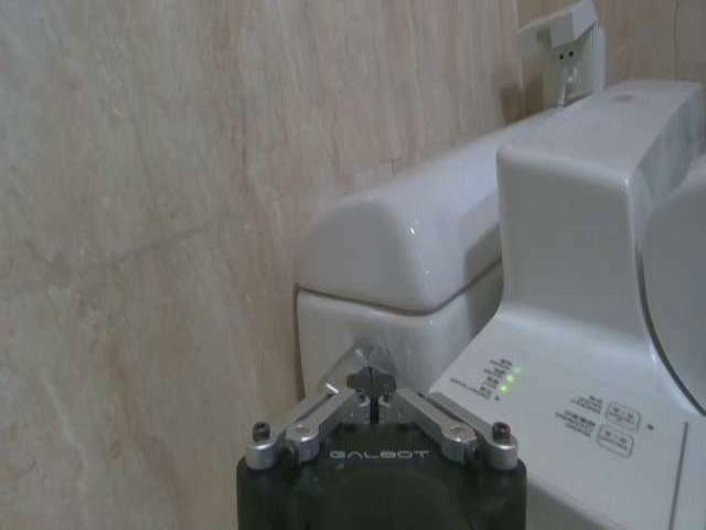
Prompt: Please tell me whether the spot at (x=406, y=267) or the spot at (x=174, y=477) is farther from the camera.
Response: The spot at (x=174, y=477)

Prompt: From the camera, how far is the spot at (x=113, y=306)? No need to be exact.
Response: 263 mm

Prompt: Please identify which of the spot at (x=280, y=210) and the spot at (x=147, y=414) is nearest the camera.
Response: The spot at (x=147, y=414)

